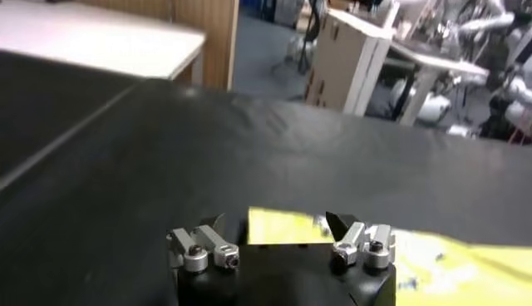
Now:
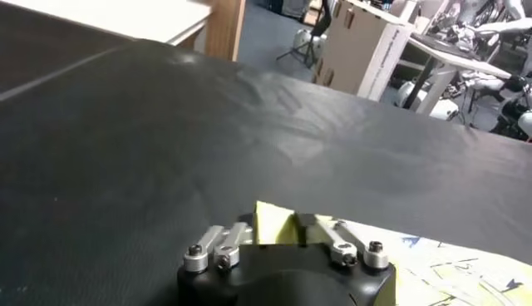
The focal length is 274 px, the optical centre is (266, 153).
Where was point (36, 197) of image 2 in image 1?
[93, 217]
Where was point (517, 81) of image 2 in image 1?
[495, 79]
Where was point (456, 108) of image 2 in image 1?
[449, 103]
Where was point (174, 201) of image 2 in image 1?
[189, 214]
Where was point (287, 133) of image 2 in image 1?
[274, 152]
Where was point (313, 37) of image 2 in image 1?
[306, 44]
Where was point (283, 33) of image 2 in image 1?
[276, 43]
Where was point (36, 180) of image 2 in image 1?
[90, 205]
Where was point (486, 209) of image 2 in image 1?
[439, 202]
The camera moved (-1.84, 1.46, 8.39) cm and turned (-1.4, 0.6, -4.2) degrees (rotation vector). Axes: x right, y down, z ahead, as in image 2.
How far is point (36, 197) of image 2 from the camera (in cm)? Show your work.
Same point in image 1: (93, 217)
Lens distortion: small
Without the rotation = (93, 217) rotated by (1.4, -0.6, 4.2) degrees = (86, 197)
Shift in x = 86 − 36 = 50 px
Pixels from centre = 86 − 266 = -180 px
Depth = (focal length × move right − pixels from centre × move ahead) ÷ shift = (274 × (-1.84) − (-180) × 8.39) ÷ 50 = (-504.16 − (-1510.2)) ÷ 50 = 1006.04 ÷ 50 = 20.1 cm
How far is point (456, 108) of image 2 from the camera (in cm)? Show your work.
Same point in image 1: (449, 103)
Lens distortion: small
Without the rotation = (449, 103) rotated by (1.4, -0.6, 4.2) degrees = (449, 110)
Shift in x = 449 − 456 = -7 px, too small to triangulate
Depth ≈ 260.1 cm
